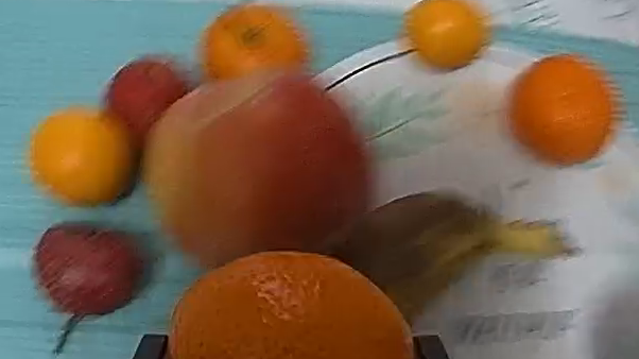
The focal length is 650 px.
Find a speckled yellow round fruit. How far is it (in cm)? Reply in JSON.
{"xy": [446, 28], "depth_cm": 24.2}
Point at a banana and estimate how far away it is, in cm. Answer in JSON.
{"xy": [417, 243], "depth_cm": 20.2}
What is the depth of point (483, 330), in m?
0.222
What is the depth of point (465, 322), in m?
0.223
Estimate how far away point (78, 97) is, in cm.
23.5
